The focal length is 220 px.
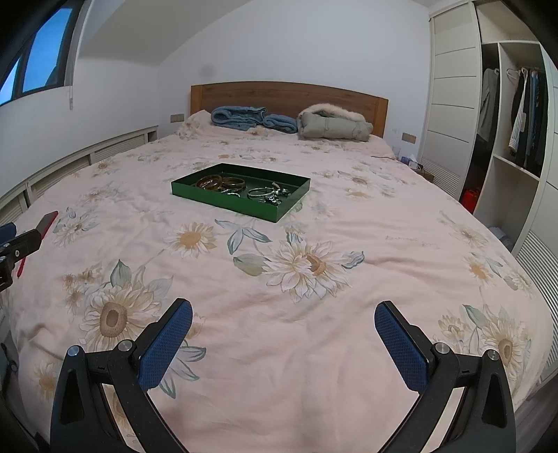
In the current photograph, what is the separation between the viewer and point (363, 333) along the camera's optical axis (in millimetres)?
220

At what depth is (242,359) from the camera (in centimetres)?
18.7

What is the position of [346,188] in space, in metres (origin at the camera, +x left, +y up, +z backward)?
(-0.181, 0.142, -0.598)

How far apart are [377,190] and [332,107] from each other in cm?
115.5

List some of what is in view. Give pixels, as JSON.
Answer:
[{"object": "open white wardrobe", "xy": [512, 115]}]

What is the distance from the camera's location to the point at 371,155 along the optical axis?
1.287 metres

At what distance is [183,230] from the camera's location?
363mm

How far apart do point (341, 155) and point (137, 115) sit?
1.900 m

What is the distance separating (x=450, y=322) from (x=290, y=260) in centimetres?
26.3

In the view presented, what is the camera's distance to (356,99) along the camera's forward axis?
157.9 cm

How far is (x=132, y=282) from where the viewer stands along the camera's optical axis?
24.5cm

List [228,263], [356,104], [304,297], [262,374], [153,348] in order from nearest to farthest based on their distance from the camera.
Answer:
1. [153,348]
2. [262,374]
3. [304,297]
4. [228,263]
5. [356,104]

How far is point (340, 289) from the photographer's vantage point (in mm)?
273

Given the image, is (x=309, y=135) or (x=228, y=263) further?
(x=309, y=135)

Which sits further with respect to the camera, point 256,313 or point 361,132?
point 361,132

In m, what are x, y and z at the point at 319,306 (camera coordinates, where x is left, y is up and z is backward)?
(-0.043, -0.084, -0.250)

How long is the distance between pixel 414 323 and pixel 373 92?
6.857ft

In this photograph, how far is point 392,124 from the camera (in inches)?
67.19
